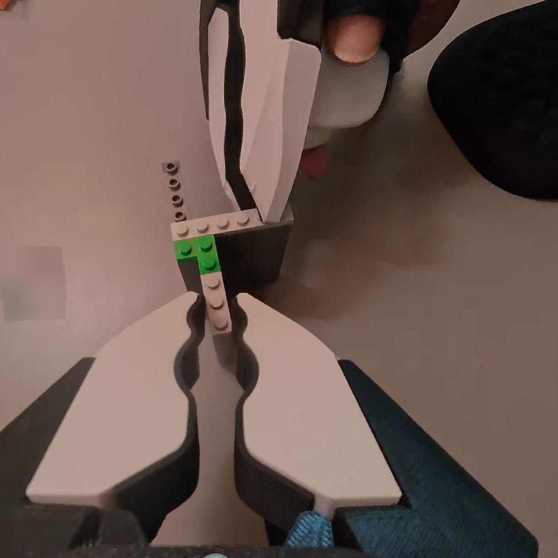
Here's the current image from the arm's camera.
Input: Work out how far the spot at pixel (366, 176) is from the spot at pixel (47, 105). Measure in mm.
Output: Roughly 215 mm
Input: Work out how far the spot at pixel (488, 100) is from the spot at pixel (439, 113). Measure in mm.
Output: Roughly 26 mm
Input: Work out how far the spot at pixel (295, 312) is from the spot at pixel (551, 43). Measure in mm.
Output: Roughly 226 mm
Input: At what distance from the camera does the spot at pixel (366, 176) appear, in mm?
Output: Roughly 245 mm
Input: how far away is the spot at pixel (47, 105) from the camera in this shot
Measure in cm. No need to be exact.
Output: Roughly 24 cm
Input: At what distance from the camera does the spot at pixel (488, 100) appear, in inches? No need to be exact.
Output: Roughly 10 in
